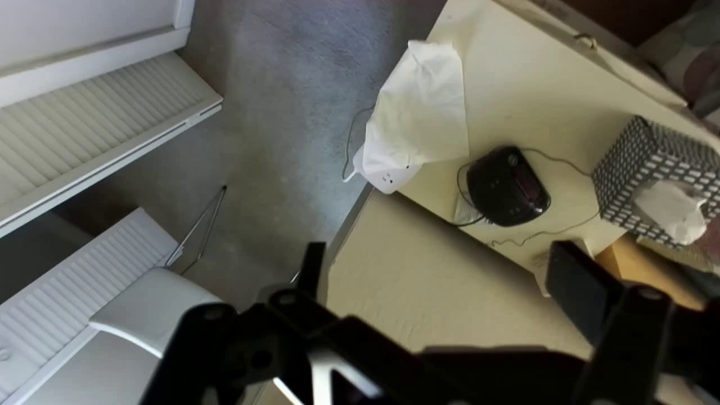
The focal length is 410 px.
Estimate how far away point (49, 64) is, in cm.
114.5
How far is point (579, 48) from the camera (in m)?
0.64
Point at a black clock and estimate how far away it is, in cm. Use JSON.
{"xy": [509, 185], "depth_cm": 65.5}
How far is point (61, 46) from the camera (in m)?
1.16
